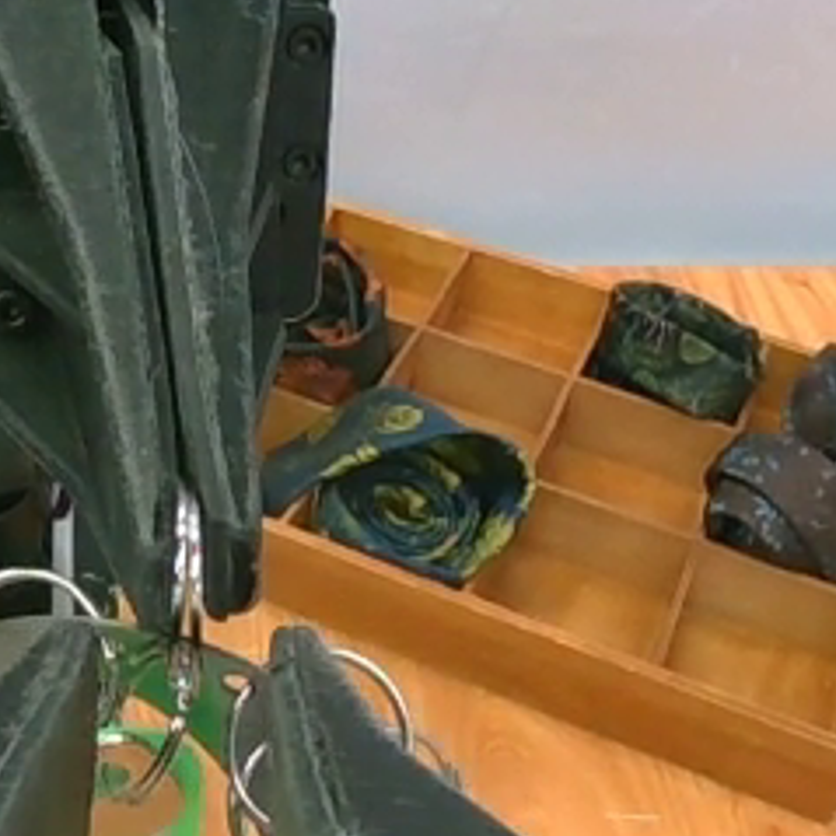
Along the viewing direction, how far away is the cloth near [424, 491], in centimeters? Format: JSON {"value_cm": 64}
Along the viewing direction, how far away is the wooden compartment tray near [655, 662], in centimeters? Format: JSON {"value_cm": 59}
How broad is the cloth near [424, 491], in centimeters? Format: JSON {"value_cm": 7}
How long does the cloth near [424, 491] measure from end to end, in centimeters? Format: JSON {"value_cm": 11}
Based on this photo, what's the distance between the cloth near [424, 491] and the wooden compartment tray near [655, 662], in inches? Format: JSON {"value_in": 5}
